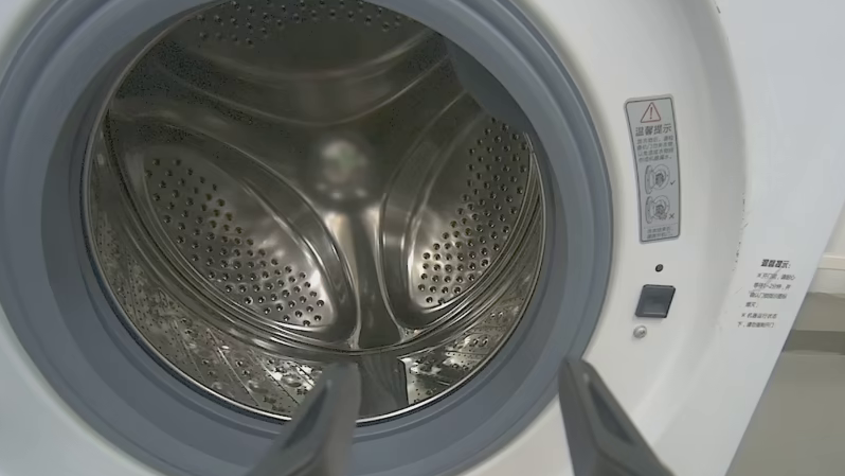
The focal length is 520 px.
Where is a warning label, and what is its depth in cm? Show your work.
Pixel: (648, 110)
Opposite edges: (648, 99), (663, 238)
Span in pixels = sqrt((663 - 648)^2 + (238 - 99)^2) = 140 px
True span: about 8.0 cm
Distance from the camera = focal length * true span / span in pixels = 520 * 8.0 / 140 = 29.7 cm
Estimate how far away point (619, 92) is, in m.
0.27
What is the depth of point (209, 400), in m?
0.39
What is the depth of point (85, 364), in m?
0.28
